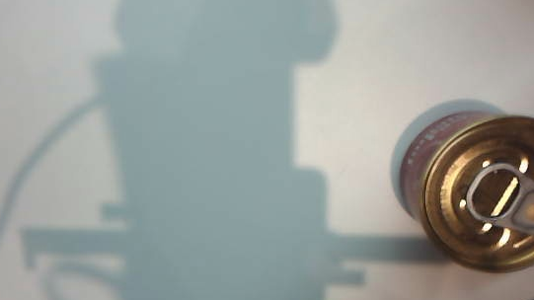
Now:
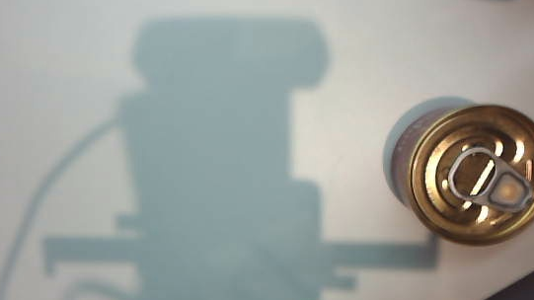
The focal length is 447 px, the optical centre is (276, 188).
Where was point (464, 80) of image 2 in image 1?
[483, 81]
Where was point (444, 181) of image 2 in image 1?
[462, 201]
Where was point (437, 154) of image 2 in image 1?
[454, 171]
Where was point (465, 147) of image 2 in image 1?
[486, 163]
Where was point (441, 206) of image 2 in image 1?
[458, 229]
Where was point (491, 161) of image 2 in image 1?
[515, 178]
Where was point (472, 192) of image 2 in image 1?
[493, 213]
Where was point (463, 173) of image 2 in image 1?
[483, 192]
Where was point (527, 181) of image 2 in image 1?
out of view
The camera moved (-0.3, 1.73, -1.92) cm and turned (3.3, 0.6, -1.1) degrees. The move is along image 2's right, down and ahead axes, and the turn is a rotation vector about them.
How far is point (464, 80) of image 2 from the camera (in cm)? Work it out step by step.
Match in image 1: (483, 81)
Lens distortion: small
Without the rotation = (483, 81) rotated by (-3.3, -0.6, 1.1) degrees = (477, 112)
Disparity in y = 112 - 80 = 32 px
Pixels from centre = 112 - 188 = -76 px
Depth = (focal length * move down - pixels from centre * move ahead) / disparity = (447 * 1.73 - (-76) * (-1.92)) / 32 = (773.31 - 145.92) / 32 = 627.39 / 32 = 19.6 cm
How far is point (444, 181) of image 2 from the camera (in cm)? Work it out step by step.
Match in image 1: (462, 201)
Lens distortion: small
Without the rotation = (462, 201) rotated by (-3.3, -0.6, 1.1) degrees = (457, 230)
Disparity in y = 230 - 181 = 49 px
Pixels from centre = 230 - 188 = 42 px
Depth = (focal length * move down - pixels from centre * move ahead) / disparity = (447 * 1.73 - 42 * (-1.92)) / 49 = (773.31 - (-80.64)) / 49 = 853.95 / 49 = 17.4 cm
